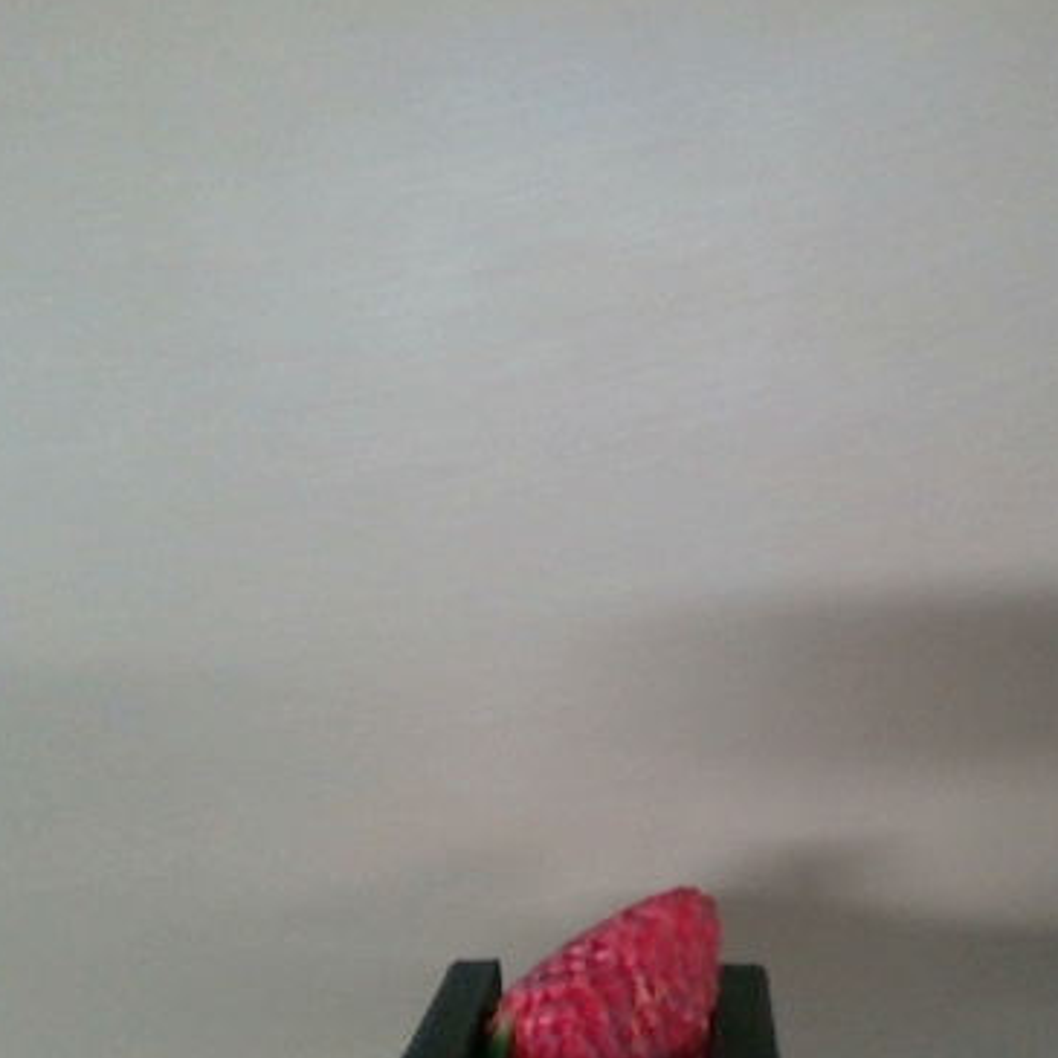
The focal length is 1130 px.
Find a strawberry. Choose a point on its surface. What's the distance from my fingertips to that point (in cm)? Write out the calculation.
Where the fingertips would meet: at (611, 1030), depth ≈ 16.4 cm
Strawberry: at (610, 1050), depth ≈ 13.0 cm
Forward = object depth - fingertip depth = 13.0 - 16.4 = -3.4 cm
Right of the fingertips ≈ 0.2 cm
Down from the fingertips ≈ -1.0 cm
Distance = √(forward² + right² + down²) = √((-3.4)² + 0.2² + (-1.0)²) = 3.5 cm
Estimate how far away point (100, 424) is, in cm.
21.0
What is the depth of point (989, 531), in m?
0.184
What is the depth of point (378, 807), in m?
0.211
